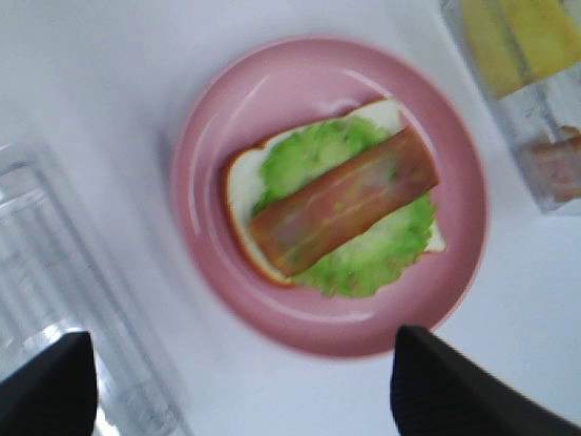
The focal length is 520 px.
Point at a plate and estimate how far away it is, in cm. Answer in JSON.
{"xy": [290, 83], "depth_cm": 34.3}
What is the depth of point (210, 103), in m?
0.319
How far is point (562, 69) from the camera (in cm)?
31.4
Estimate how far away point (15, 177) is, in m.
0.310
